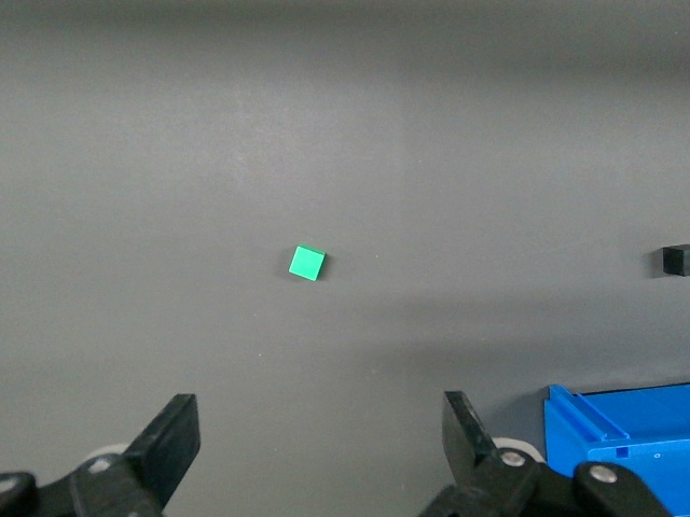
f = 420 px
In this photo, does the point at column 287, row 18 lie less than 1 metre from the point the shot was taken from?
Answer: Yes.
In this photo, does the point at column 190, row 97 lie less than 0.82 metres from the point the shot was taken from?
Answer: Yes.
In this photo, does the point at column 52, row 406 lie less than 0.3 metres from the point the shot was taken from?
Answer: No.
In this photo, does the point at column 674, row 227 lie less than 0.24 metres from the point the shot was taken from?
Answer: No.
In this photo, does the point at column 388, row 257 lie less than 0.3 metres from the point the shot was taken from?
Answer: No.
In this photo, does the point at column 653, row 271 lie less than 0.4 metres from the point the shot was taken from?
Answer: No.
depth from camera for the point at column 256, row 492
Give it in m. Digits only.
Answer: 0.609
